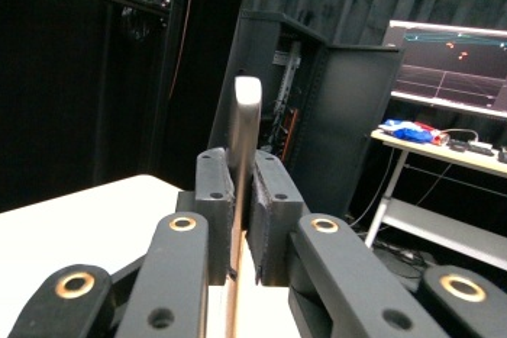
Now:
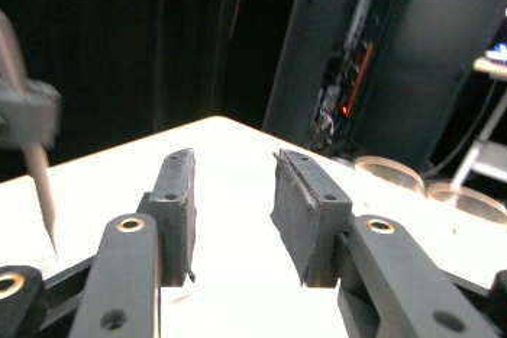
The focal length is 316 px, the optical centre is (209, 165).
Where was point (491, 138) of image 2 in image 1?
[393, 195]
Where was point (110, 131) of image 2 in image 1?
[45, 182]
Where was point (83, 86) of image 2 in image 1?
[18, 136]
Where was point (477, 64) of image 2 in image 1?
[374, 135]
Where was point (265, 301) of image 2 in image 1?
out of view
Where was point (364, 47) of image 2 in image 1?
[290, 112]
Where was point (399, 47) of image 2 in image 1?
[318, 114]
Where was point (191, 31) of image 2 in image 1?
[134, 90]
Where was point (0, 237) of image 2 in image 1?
out of view
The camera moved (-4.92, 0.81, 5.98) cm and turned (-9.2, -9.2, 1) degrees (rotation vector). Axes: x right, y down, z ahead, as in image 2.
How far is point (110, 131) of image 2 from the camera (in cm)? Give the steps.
In image 1: (45, 182)
Lens distortion: small
With the camera's turn undone = (45, 182) rotated by (9.2, 9.2, -1) degrees = (104, 134)
Disparity in x = 104 - 110 = -6 px, too small to triangulate
Depth by eye ~ 137.8 cm
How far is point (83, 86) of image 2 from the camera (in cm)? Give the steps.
In image 1: (18, 136)
Lens distortion: small
With the camera's turn undone = (18, 136) rotated by (9.2, 9.2, -1) degrees = (77, 91)
Disparity in x = 77 - 83 = -6 px, too small to triangulate
Depth by eye ~ 120.4 cm
